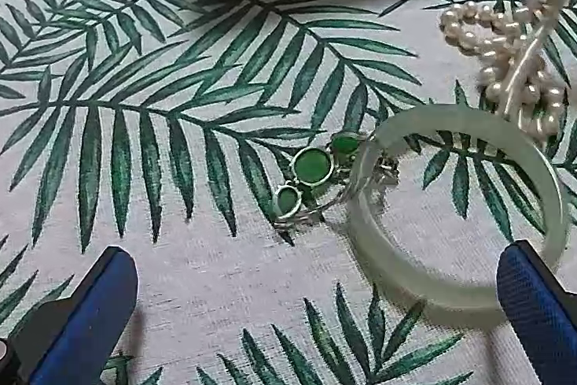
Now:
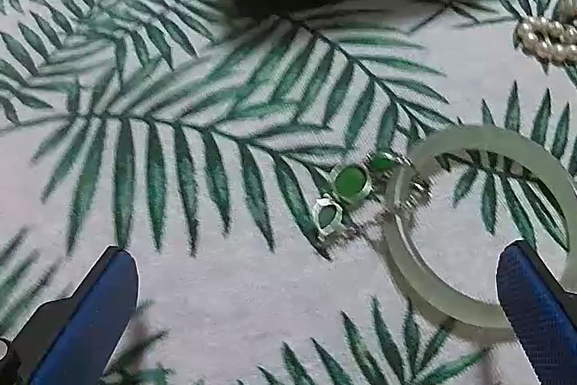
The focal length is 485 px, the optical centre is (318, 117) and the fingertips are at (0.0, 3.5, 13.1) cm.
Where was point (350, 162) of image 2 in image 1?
[315, 144]
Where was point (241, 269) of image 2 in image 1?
[203, 255]
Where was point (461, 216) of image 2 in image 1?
[430, 198]
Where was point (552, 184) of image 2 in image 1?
[528, 166]
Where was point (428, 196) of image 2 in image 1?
[396, 178]
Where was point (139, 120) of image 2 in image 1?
[107, 107]
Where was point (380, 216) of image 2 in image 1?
[343, 198]
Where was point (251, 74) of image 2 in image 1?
[219, 59]
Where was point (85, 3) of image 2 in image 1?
out of view
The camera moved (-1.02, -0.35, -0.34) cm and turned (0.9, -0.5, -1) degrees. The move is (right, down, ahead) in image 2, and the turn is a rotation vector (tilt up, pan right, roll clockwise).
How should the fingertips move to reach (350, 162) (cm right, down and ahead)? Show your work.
Same point in image 1: (315, 144)
Lens distortion: small
With the camera's turn undone = (315, 144) rotated by (-0.9, 0.5, 1) degrees = (319, 152)
Shift in x = 319 - 350 = -31 px
Pixels from centre = 319 - 318 = 1 px
Depth = (focal length * move right - pixels from centre * move ahead) / shift = (485 * (-1.02) - 1 * (-0.34)) / (-31) = (-494.7 - (-0.34)) / (-31) = -494.36 / (-31) = 15.9 cm
Right of the camera = (x - centre x) * depth / focal length = (350 - 318) * 15.9 / 485 = 1.0 cm
Down from the camera = (y - centre y) * depth / focal length = (162 - 117) * 15.9 / 485 = 1.5 cm
From the fingertips = (right, down, depth) - fingertips = (1.0, 1.5, 15.9) - (0.0, 3.5, 13.1) = (1.0, -2.0, 2.8) cm
If I closed now, would that point be between the fingertips? no
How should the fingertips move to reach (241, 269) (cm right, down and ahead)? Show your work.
Same point in image 1: (203, 255)
Lens distortion: too large to triangulate
Depth by eye: about 13.6 cm
Right of the camera: about -2.3 cm
Down from the camera: about 4.5 cm
From the fingertips = (right, down, depth) - fingertips = (-2.3, 4.5, 13.6) - (0.0, 3.5, 13.1) = (-2.3, 1.0, 0.5) cm
If I closed now, would that point be between the fingertips? maybe
